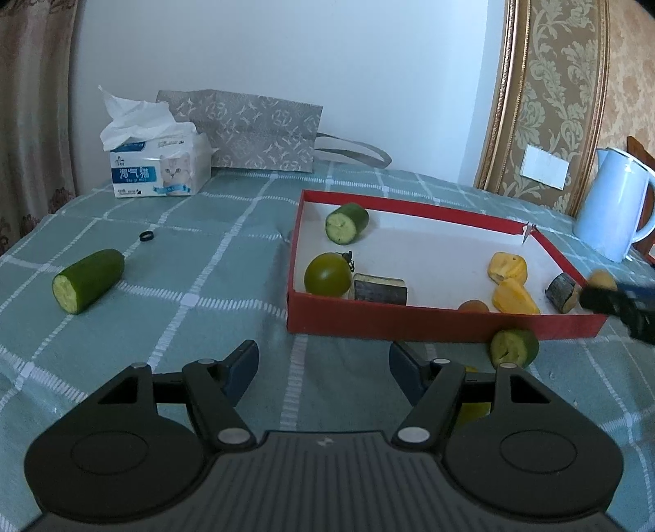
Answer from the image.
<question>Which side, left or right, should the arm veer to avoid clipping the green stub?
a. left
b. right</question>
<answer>a.</answer>
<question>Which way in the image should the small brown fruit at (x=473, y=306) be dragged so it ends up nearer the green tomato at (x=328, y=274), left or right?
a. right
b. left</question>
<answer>b.</answer>
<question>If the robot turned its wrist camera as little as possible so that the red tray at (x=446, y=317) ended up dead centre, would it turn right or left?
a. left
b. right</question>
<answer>b.</answer>
